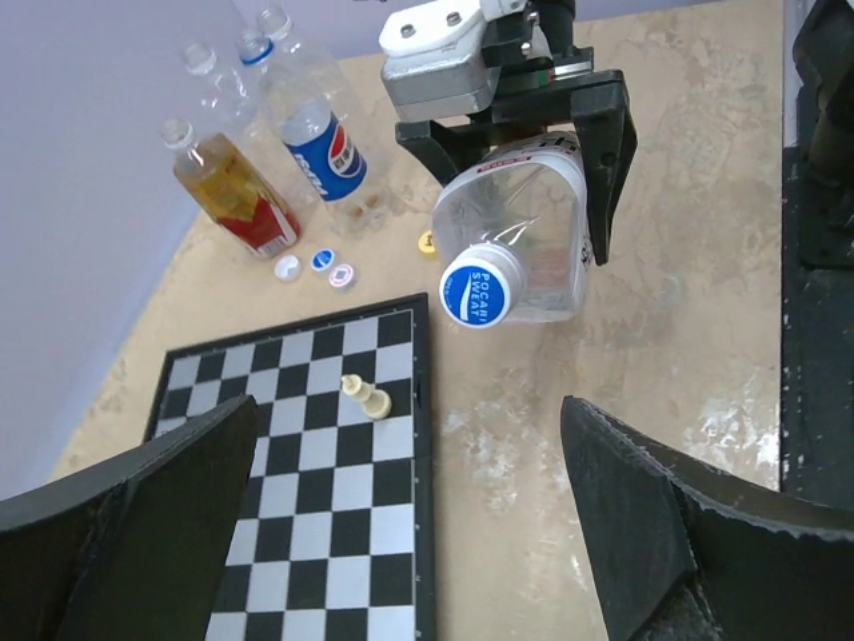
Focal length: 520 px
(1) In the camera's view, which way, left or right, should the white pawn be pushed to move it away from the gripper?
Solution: left
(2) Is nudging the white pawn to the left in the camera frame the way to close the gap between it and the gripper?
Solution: no
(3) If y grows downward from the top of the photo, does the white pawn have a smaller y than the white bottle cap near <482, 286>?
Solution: no
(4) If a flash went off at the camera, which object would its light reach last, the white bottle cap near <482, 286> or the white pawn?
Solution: the white pawn
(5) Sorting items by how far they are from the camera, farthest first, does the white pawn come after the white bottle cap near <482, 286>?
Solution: no
